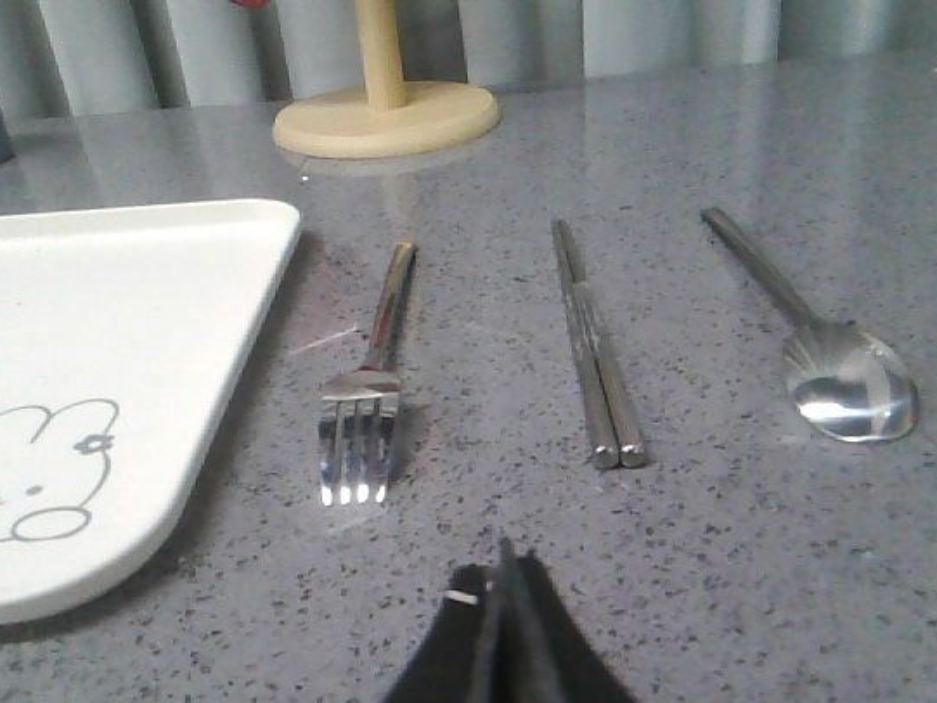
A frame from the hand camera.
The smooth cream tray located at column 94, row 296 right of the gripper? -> Nope
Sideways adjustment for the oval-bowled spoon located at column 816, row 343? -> 4.0 in right
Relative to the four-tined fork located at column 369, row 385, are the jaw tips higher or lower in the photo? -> Lower
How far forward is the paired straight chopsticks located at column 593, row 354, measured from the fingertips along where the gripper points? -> 7.0 in
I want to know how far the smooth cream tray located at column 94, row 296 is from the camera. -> 14.2 in
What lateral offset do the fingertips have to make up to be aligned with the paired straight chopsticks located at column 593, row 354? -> 1.3 in right
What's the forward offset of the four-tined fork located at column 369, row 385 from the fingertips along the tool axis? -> 5.5 in
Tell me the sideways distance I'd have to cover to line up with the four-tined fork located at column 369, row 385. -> 1.5 in left
